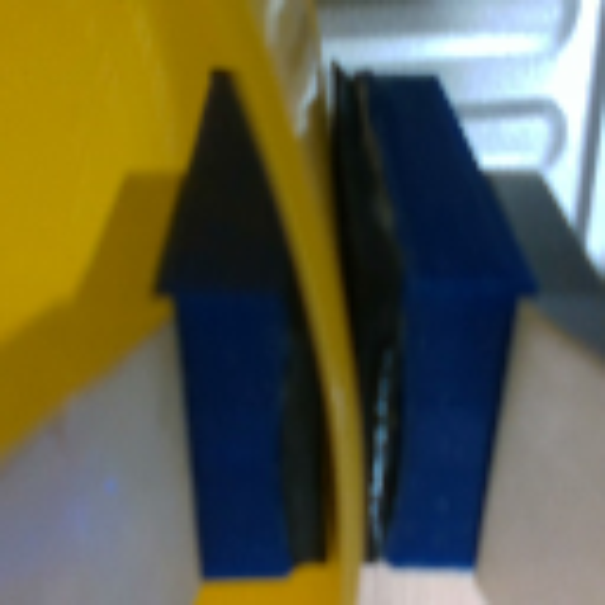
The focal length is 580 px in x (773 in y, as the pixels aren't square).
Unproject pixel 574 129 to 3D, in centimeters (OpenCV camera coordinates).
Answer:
(6.7, -3.2, 14.7)

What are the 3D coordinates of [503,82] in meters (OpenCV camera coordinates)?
(0.049, -0.040, 0.145)

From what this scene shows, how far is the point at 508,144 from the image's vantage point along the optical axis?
14.9cm

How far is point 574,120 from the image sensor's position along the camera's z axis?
14.6 centimetres

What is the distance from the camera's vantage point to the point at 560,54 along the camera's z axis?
0.457ft

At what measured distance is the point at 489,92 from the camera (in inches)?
5.74

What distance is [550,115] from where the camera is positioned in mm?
146

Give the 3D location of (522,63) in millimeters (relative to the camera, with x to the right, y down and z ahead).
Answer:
(53, -43, 143)

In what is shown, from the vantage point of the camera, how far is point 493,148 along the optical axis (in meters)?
0.149

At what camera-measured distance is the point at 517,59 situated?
0.143 meters

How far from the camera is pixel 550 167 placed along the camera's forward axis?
0.491ft

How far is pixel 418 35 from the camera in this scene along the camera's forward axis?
0.473 feet
